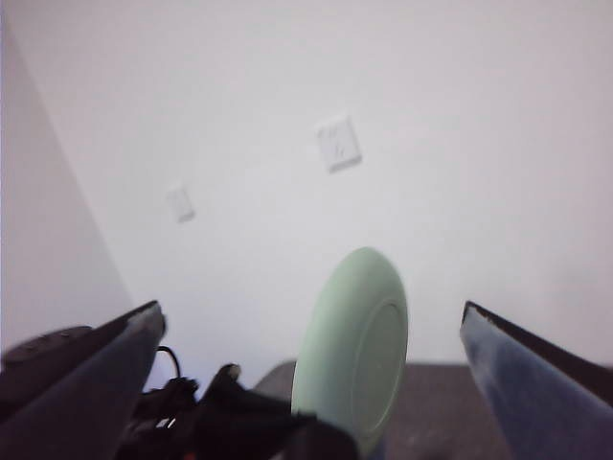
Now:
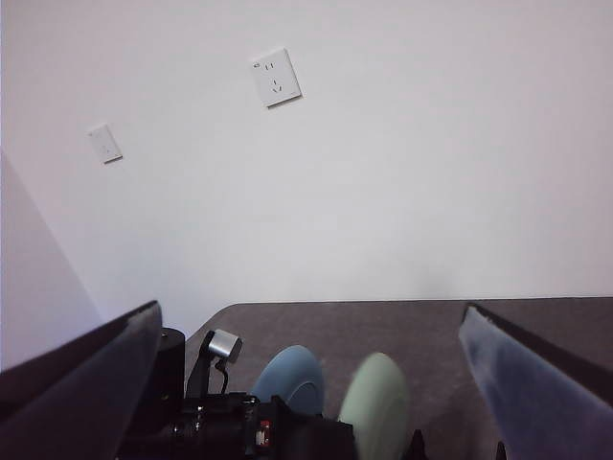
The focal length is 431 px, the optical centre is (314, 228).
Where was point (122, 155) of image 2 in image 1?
[195, 214]
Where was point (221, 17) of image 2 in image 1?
[290, 92]
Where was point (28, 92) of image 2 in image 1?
[116, 157]
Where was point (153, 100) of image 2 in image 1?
[226, 164]
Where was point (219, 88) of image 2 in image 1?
[285, 153]
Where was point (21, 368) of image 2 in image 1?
on the gripper
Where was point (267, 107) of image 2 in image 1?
[329, 170]
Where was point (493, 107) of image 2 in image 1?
[553, 170]
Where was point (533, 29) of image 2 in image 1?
[590, 96]
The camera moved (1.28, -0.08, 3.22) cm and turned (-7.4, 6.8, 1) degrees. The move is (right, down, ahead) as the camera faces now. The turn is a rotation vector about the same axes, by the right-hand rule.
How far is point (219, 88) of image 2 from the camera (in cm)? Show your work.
Match in image 1: (285, 153)
Lens distortion: small
Without the rotation = (285, 153) rotated by (7.4, -6.8, -1) degrees = (229, 93)
Disparity in x = 229 - 219 = 10 px
Pixels from centre = 229 - 314 = -85 px
Depth = (focal length * move right - pixels from centre * move ahead) / disparity = (431 * 1.28 - (-85) * 3.22) / 10 = (551.68 - (-273.7)) / 10 = 825.38 / 10 = 82.5 cm
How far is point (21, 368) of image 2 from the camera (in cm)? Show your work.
Match in image 1: it moves with the camera, so can't triangulate
Estimated depth ≈ 8.6 cm
